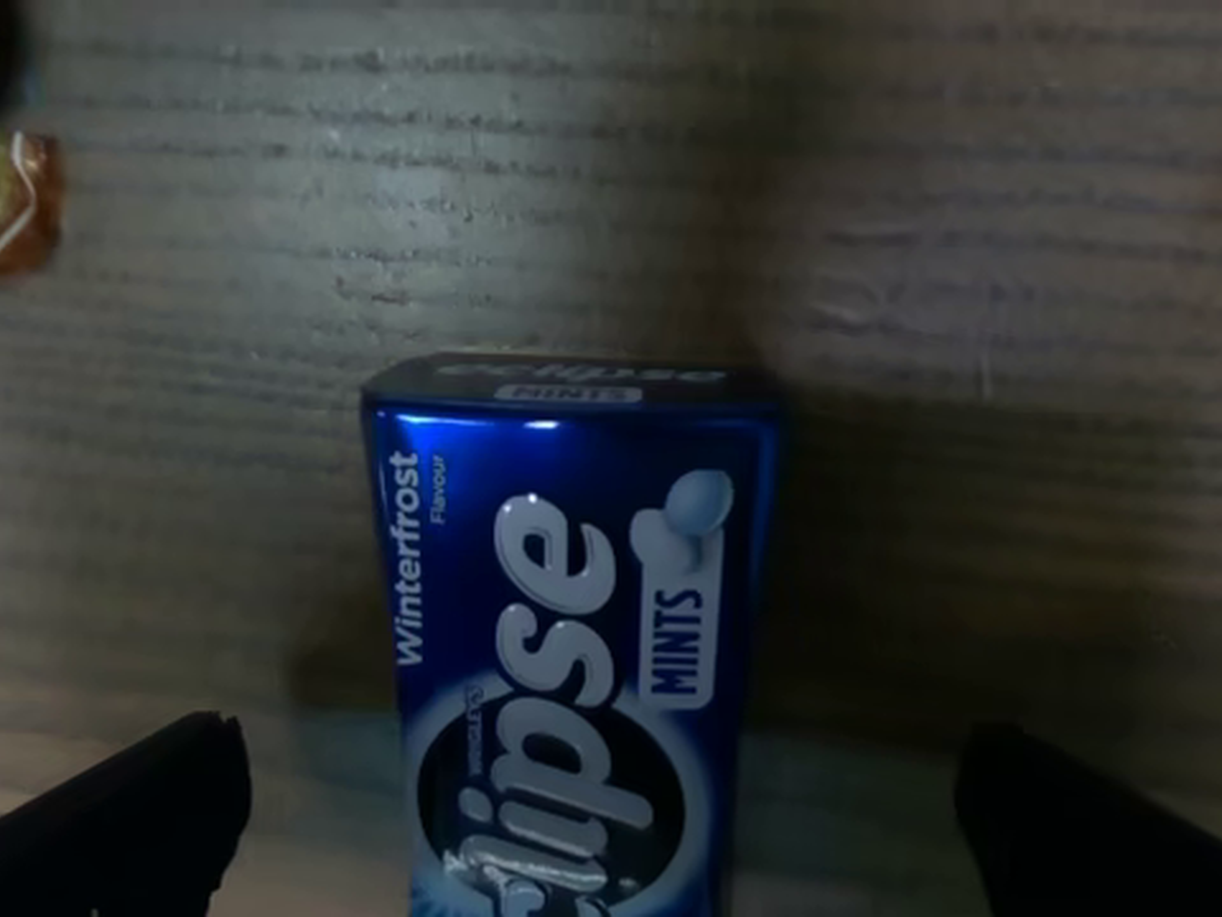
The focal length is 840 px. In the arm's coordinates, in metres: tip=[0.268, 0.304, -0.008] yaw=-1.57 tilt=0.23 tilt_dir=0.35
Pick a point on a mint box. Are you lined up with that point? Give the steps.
Mint box: at (563, 635)
Going straight down, the gripper lands at: (614, 722)
Offset right in the image ~ -0.004 m
Offset up in the image ~ 0.020 m
Image right, in the arm's axes = (cos(yaw), sin(yaw)) = (cos(-1.57), sin(-1.57)) = (0.001, -1.000)
Image up, in the arm's axes = (-sin(yaw), cos(yaw)) = (1.000, 0.001)
Move = offset right * image right + offset up * image up = -0.004 * (0.001, -1.000) + 0.020 * (1.000, 0.001) = (0.020, 0.004) m
Target = tip + move = (0.268, 0.304) + (0.020, 0.004) = (0.288, 0.308) m
Distance to move = sqrt(0.020**2 + 0.004**2) = 0.02040 m
Lined up (within 0.02 m)? 0.02040 >= 0.02, so no
